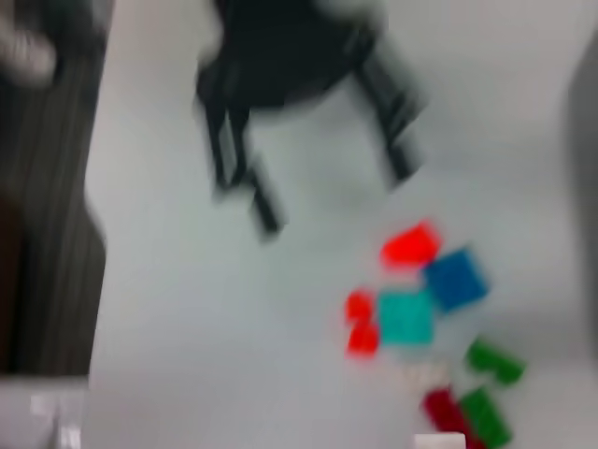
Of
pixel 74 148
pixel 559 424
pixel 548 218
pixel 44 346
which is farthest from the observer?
pixel 74 148

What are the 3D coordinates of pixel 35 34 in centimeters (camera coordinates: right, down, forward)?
(-65.9, -47.2, 139.6)

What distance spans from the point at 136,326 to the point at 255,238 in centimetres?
9.1

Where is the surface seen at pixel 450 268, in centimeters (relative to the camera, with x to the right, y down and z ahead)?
(8.9, 2.5, 34.6)

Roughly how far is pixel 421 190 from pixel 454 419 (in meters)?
0.145

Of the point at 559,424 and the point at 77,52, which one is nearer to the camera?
the point at 559,424

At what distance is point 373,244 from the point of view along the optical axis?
14.34 inches

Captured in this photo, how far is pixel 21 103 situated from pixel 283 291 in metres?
1.212

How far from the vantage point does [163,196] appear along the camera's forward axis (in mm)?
385

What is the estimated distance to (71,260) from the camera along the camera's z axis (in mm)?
1182

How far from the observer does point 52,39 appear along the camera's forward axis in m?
1.392

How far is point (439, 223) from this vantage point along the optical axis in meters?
0.367

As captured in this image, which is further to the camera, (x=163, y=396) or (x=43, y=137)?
(x=43, y=137)

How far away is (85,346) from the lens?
1114mm

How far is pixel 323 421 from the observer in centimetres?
32.6

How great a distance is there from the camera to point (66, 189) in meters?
1.240

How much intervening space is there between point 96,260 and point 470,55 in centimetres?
96.3

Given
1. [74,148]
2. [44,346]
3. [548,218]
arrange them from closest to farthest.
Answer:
1. [548,218]
2. [44,346]
3. [74,148]

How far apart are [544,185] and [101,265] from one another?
0.991m

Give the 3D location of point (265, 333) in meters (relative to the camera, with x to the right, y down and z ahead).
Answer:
(-0.024, 0.065, 0.346)

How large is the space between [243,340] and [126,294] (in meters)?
0.081

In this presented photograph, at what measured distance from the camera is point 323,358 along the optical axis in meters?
0.339

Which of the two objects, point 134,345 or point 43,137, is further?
point 43,137
